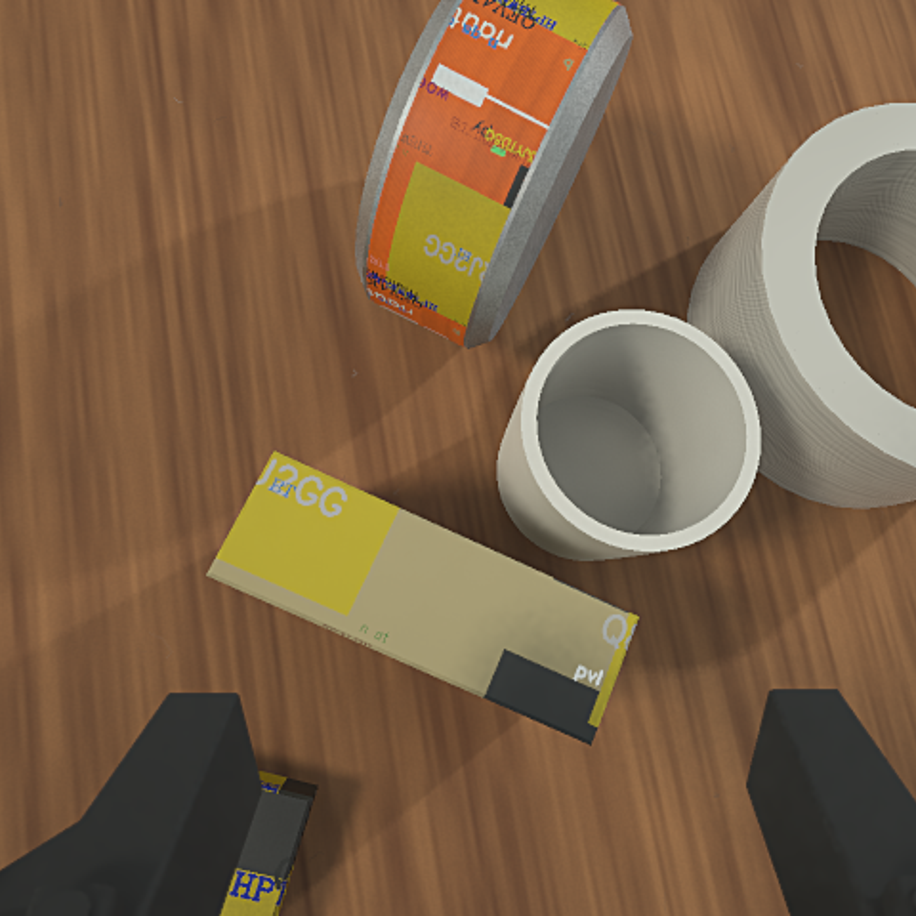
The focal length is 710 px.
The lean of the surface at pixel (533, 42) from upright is 90°.
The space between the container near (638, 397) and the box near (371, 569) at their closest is 1 cm.
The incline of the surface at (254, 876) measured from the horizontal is 0°.
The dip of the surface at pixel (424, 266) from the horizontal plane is 68°.
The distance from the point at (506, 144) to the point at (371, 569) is 8 cm.
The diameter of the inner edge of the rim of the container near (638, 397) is 5 cm.
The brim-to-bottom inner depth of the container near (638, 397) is 5 cm.
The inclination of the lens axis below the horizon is 77°.
